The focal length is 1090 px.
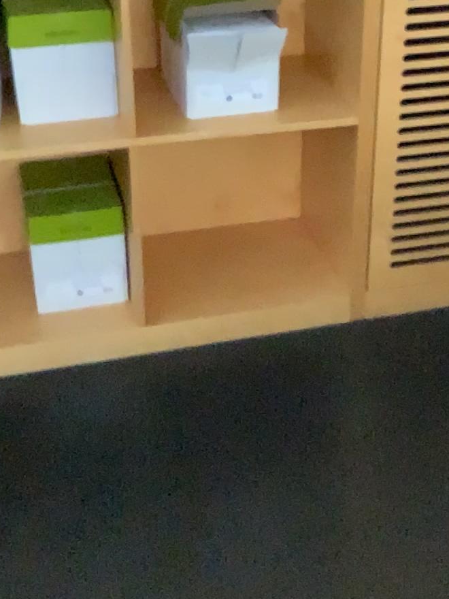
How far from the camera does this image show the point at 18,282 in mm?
2830

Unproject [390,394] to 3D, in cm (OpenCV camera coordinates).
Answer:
(38, 21, 251)

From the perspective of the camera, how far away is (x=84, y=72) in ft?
7.94

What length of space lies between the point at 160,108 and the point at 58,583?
1122 millimetres

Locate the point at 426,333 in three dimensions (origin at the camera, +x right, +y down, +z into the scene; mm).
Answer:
(500, 84, 2713)

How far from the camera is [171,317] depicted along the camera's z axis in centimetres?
270

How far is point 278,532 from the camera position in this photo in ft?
7.08

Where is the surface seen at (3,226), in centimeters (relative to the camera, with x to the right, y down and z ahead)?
(-58, -20, 292)

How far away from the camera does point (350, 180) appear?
2.66m

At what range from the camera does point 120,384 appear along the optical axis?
2.56 metres

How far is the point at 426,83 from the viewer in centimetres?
250

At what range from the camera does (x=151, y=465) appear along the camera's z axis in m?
2.33

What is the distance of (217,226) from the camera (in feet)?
9.92
